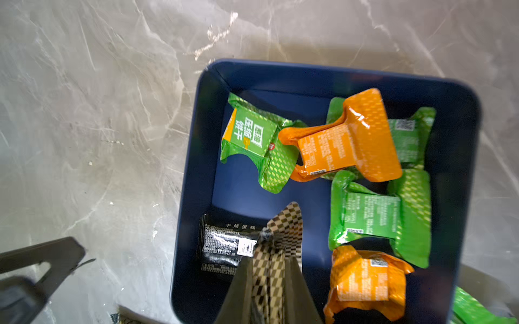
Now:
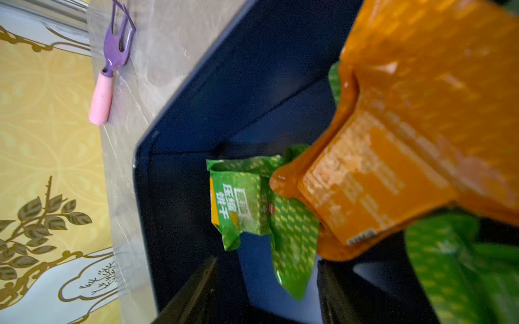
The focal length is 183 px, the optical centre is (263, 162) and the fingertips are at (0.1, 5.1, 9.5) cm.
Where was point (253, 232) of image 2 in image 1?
[257, 154]
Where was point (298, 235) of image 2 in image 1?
[283, 165]
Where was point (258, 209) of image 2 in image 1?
[268, 143]
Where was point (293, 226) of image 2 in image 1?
[282, 160]
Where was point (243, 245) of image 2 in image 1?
[228, 163]
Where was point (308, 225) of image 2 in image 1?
[290, 162]
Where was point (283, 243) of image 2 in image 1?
[272, 166]
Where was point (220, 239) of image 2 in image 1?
[215, 152]
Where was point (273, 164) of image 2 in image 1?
[284, 123]
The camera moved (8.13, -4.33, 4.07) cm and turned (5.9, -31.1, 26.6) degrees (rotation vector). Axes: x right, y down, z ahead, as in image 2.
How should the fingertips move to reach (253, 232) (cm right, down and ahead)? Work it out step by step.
Match in image 1: (257, 154)
Lens distortion: small
Corrected for the turn = (257, 154) rotated by (-5.9, 31.1, -26.6) degrees = (362, 151)
Parallax in x = 362 - 253 = 109 px
Pixels from centre = 362 - 263 = 99 px
Depth = (focal length * move right - pixels from centre * move ahead) / parallax = (183 * 8.13 - 99 * 4.07) / 109 = (1487.79 - 402.93) / 109 = 1084.86 / 109 = 10.0 cm
Right of the camera: about -0.6 cm
Down from the camera: about 3.6 cm
Offset = (right, down, depth) - fingertips = (-0.6, 3.6, 10.0) - (0.1, 5.1, 9.5) = (-0.7, -1.5, 0.5) cm
Would closing now pinch that exact spot? maybe
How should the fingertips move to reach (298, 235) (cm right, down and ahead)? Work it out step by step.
Match in image 1: (283, 165)
Lens distortion: small
Corrected for the turn = (283, 165) rotated by (-5.9, 31.1, -26.6) degrees = (403, 148)
Parallax in x = 403 - 298 = 105 px
Pixels from centre = 403 - 263 = 140 px
Depth = (focal length * move right - pixels from centre * move ahead) / parallax = (183 * 8.13 - 140 * 4.07) / 105 = (1487.79 - 569.8) / 105 = 917.99 / 105 = 8.7 cm
Right of the camera: about 1.7 cm
Down from the camera: about 3.2 cm
Offset = (right, down, depth) - fingertips = (1.7, 3.2, 8.7) - (0.1, 5.1, 9.5) = (1.6, -1.9, -0.8) cm
Would closing now pinch that exact spot? no
